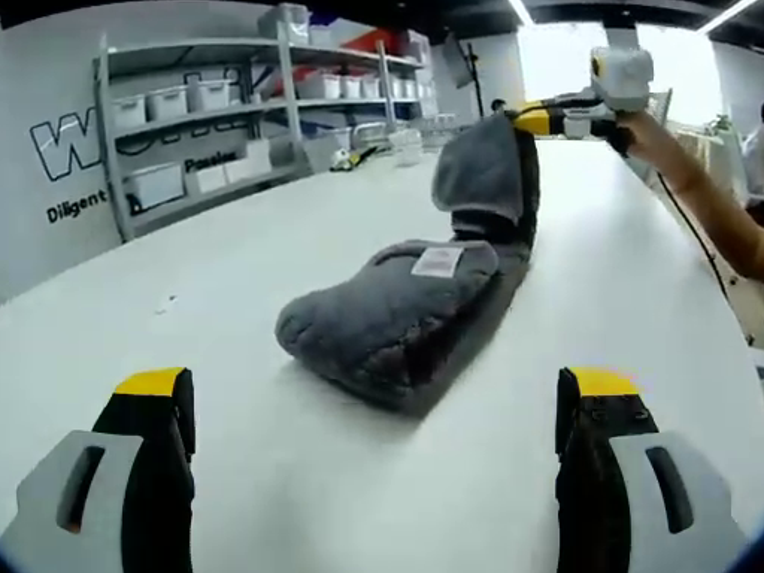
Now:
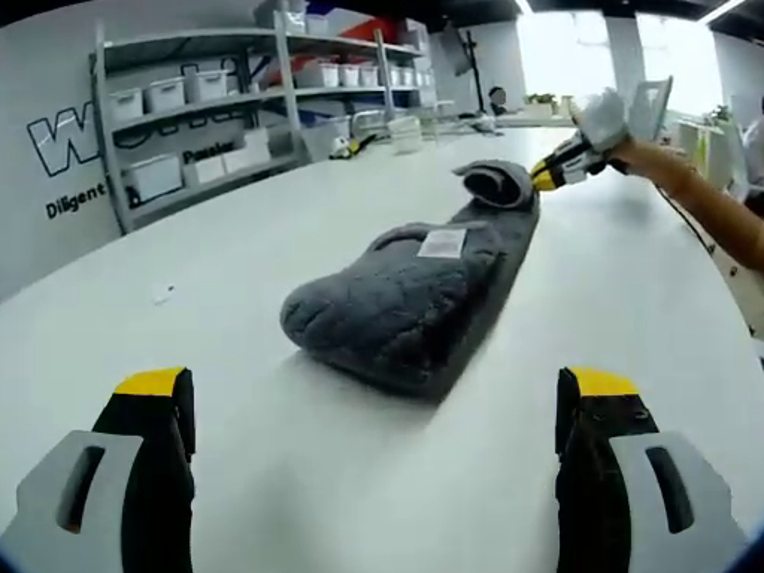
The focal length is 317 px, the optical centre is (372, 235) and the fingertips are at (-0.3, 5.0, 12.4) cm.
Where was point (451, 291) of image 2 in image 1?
[438, 310]
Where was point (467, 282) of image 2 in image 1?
[457, 302]
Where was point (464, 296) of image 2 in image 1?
[453, 315]
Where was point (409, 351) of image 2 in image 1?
[390, 367]
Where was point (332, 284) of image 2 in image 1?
[325, 298]
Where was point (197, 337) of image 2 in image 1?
[197, 343]
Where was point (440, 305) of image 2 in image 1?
[426, 323]
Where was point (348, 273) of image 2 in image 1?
[342, 288]
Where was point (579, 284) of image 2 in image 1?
[575, 300]
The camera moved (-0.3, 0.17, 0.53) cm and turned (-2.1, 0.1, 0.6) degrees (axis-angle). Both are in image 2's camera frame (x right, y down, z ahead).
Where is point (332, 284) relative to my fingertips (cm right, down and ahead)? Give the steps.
Same point in image 1: (325, 298)
Lens distortion: small
Without the rotation = (325, 298) rotated by (2.1, -0.1, -0.6) degrees = (325, 287)
Shift in x = 325 − 332 = -7 px, too small to triangulate
Estimated depth ≈ 20.5 cm
Right of the camera = (x − centre x) × depth ÷ focal length = (332 − 372) × 20.5 ÷ 317 = -2.6 cm
Down from the camera = (y − centre y) × depth ÷ focal length = (284 − 235) × 20.5 ÷ 317 = 3.2 cm
Offset = (right, down, depth) − fingertips = (-2.6, 3.2, 20.5) − (-0.3, 5.0, 12.4) = (-2.3, -1.8, 8.1) cm
Between the fingers? no
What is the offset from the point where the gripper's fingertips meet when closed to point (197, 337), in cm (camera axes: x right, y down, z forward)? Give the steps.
Same point in image 1: (197, 343)
Lens distortion: too large to triangulate
Estimated depth ≈ 24.4 cm
Right of the camera ≈ -15.8 cm
Down from the camera ≈ 9.3 cm
Offset = (right, down, depth) − fingertips = (-15.8, 9.3, 24.4) − (-0.3, 5.0, 12.4) = (-15.5, 4.3, 12.0) cm
Between the fingers? no
